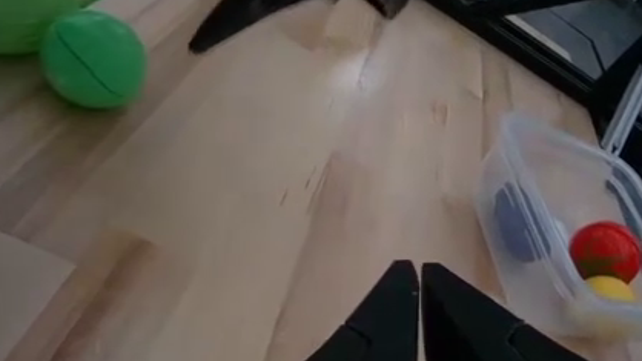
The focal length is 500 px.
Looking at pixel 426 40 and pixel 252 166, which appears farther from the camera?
pixel 426 40

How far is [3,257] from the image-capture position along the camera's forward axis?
21.7 centimetres

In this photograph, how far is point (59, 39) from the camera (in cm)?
25.8

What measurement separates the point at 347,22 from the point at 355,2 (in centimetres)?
5.2

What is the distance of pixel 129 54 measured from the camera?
274mm

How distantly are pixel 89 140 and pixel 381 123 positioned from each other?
223 millimetres

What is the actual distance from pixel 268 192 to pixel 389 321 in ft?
0.773

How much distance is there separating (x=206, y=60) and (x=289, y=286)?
0.180m

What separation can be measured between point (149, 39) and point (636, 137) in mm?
683

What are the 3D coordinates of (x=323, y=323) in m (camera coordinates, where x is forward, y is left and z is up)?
(0.262, -0.002, -0.076)

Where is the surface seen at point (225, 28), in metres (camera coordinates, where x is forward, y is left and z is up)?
(0.249, 0.045, 0.073)

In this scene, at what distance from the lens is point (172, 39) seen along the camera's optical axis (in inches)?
14.18

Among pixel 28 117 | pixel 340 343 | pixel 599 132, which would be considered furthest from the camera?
pixel 599 132

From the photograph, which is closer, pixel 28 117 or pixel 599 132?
pixel 28 117

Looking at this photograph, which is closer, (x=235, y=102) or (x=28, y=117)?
(x=28, y=117)

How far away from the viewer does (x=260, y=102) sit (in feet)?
1.178

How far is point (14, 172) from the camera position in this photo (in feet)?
0.801

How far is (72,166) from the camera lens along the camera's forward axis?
260 mm

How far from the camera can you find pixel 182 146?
11.79 inches

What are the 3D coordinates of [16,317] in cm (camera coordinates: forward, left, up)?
(20.4, 11.8, -5.4)

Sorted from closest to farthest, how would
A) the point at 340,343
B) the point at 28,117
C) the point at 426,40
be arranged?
the point at 340,343 → the point at 28,117 → the point at 426,40

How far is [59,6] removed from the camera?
280 mm
